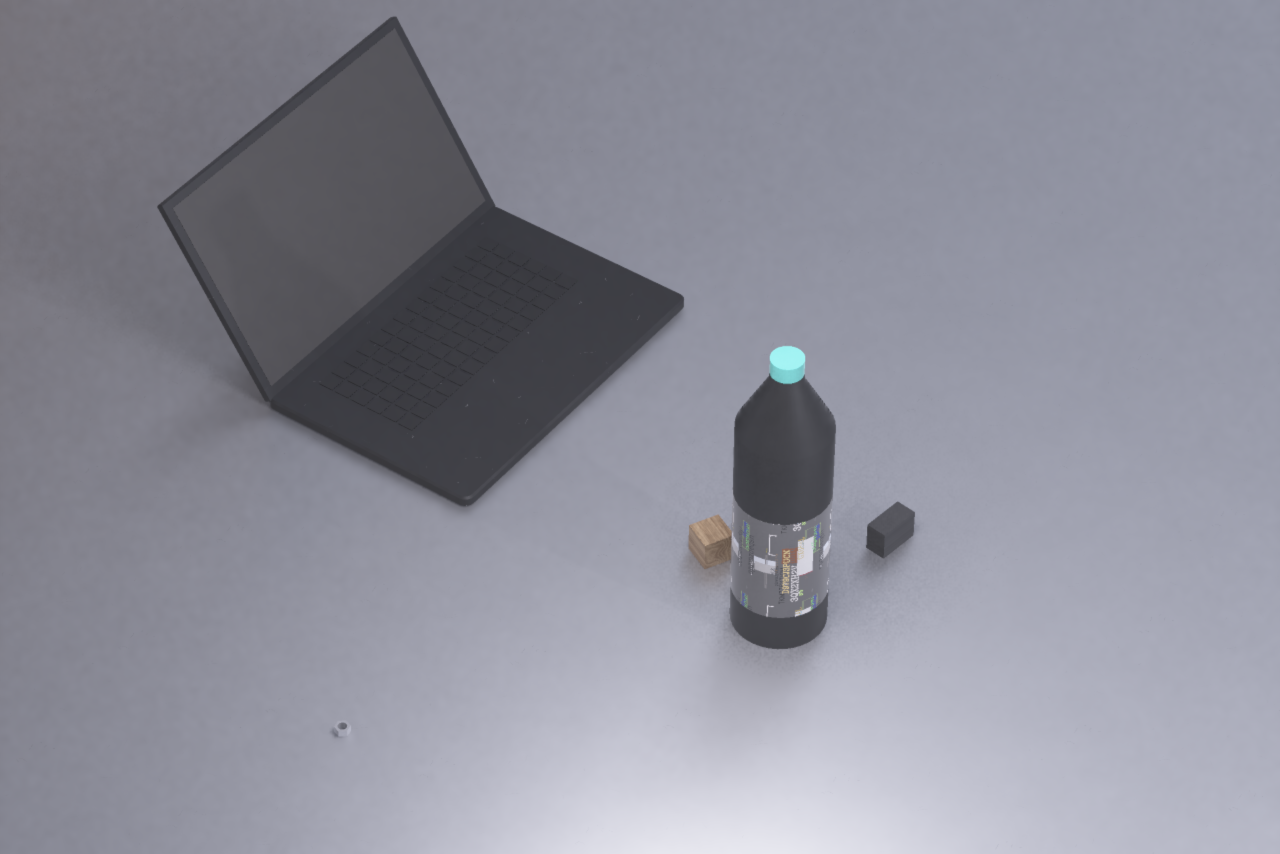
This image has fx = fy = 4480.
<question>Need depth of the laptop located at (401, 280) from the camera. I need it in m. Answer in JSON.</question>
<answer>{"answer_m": 4.35}</answer>
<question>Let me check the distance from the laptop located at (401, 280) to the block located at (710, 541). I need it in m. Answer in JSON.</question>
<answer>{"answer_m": 0.48}</answer>
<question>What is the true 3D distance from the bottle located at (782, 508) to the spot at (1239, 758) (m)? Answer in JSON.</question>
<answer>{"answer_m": 0.46}</answer>
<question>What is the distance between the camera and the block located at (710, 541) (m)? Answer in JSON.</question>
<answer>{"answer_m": 4.06}</answer>
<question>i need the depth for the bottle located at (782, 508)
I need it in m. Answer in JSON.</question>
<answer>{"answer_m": 3.89}</answer>
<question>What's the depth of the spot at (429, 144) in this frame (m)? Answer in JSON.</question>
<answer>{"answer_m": 4.38}</answer>
